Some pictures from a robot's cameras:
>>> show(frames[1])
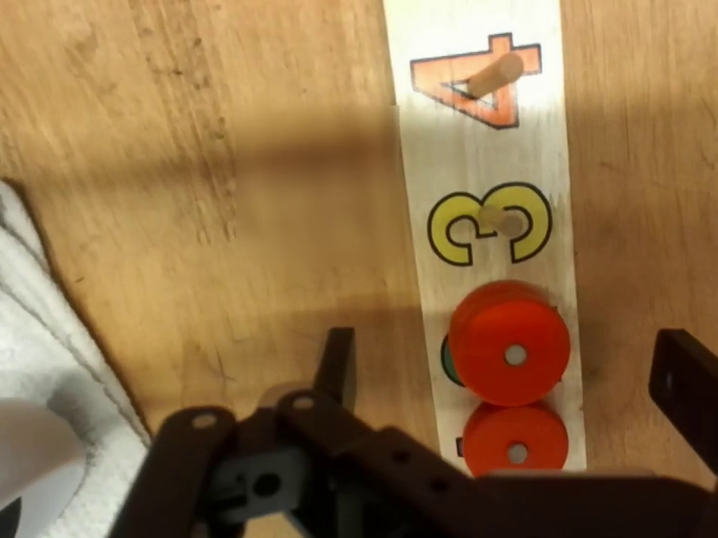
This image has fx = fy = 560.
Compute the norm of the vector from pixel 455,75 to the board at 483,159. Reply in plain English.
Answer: That's roughly 1.1 inches.
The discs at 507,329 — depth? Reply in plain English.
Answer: It's about 6.6 inches away.
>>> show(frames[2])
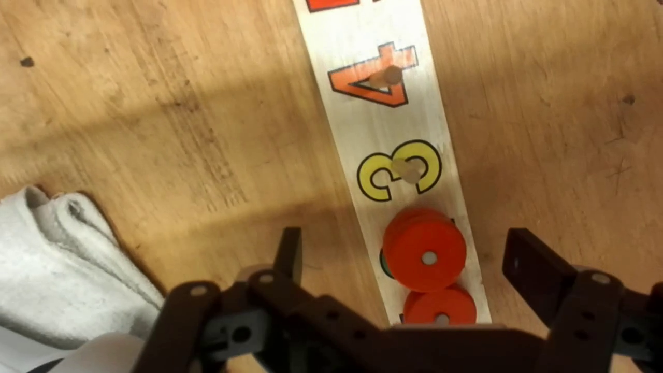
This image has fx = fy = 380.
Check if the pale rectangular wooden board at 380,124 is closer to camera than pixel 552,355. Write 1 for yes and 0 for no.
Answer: 0
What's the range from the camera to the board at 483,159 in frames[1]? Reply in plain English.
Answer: Roughly 7.4 inches.
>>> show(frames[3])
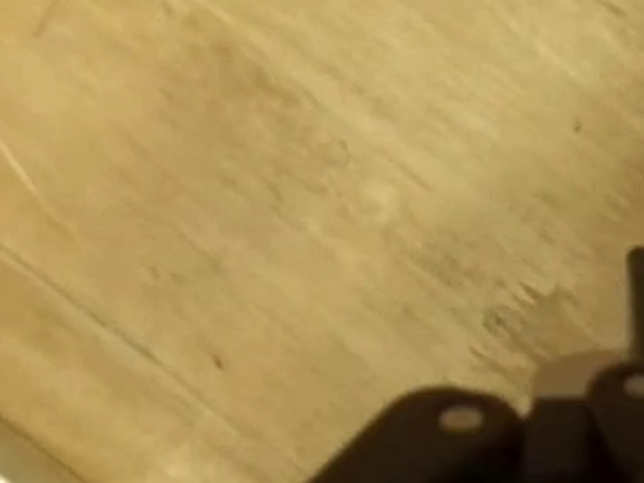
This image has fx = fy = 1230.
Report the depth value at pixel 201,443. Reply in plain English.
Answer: I'd estimate 11.5 inches.
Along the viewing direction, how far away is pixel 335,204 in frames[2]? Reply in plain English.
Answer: Approximately 7.9 inches.
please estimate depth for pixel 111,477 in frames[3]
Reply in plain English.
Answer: Roughly 11.9 inches.
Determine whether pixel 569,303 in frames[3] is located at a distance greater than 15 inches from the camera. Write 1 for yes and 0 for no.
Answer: 0
